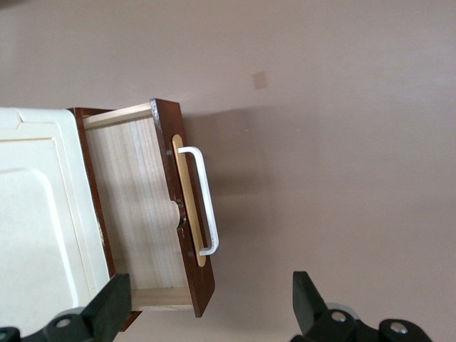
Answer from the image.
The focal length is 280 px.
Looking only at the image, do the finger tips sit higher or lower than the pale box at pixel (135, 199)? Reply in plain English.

In the image, the finger tips appear lower than the pale box at pixel (135, 199).

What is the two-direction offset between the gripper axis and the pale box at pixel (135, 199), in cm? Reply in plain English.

In the gripper's own frame, pointing the fingers straight at the pale box at pixel (135, 199) calls for a shift of 13.9 centimetres to the left and 3.3 centimetres down.

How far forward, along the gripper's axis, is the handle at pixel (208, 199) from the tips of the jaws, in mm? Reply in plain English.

In the pointing direction, the distance still to close between the jaws and the handle at pixel (208, 199) is 242 millimetres.

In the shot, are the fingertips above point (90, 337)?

Yes.

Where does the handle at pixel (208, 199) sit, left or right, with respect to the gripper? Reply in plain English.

From the hand's current position, the handle at pixel (208, 199) is to the left.

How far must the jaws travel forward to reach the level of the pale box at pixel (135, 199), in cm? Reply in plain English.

The approach-axis offset between the TCP and the pale box at pixel (135, 199) is 28.0 centimetres.

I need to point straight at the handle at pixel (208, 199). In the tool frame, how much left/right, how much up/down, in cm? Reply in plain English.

To line the gripper up with the handle at pixel (208, 199) in its own frame, it should move 1.8 centimetres to the left and 2.3 centimetres down.

